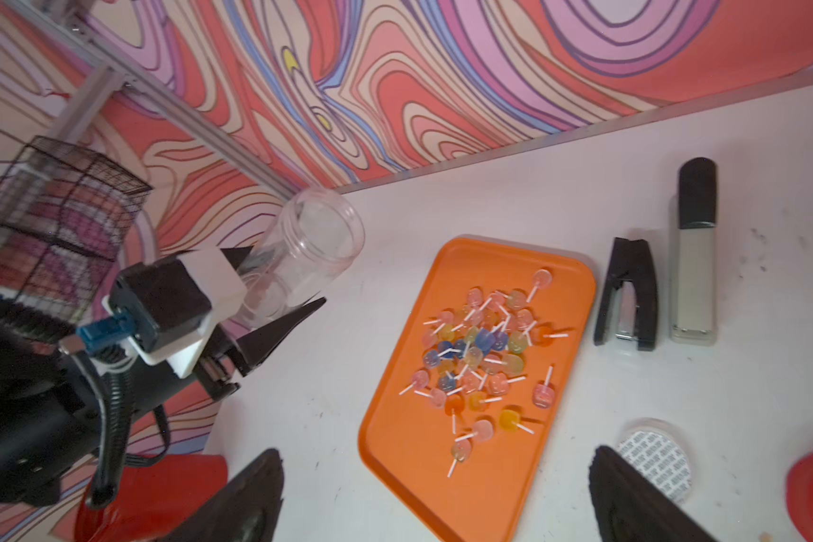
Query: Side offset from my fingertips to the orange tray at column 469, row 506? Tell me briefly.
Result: About 2.9 centimeters to the right.
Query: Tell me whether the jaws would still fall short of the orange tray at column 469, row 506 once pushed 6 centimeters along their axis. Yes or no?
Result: Yes
